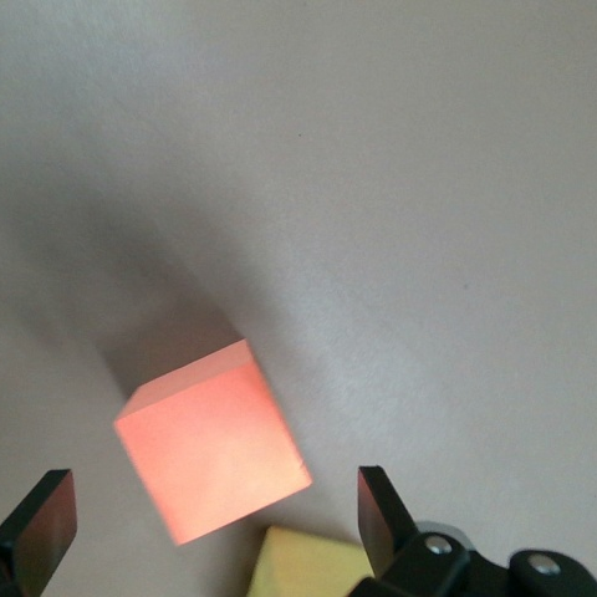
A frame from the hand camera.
Seen from the wrist camera, the yellow block at pixel 312,562 is offset from the fingertips by 0.043 meters right.
The range from the camera to the yellow block at pixel 312,562 is 0.241 meters.
According to the wrist camera, the yellow block at pixel 312,562 sits relative to the claw's center line at 0.081 meters down.
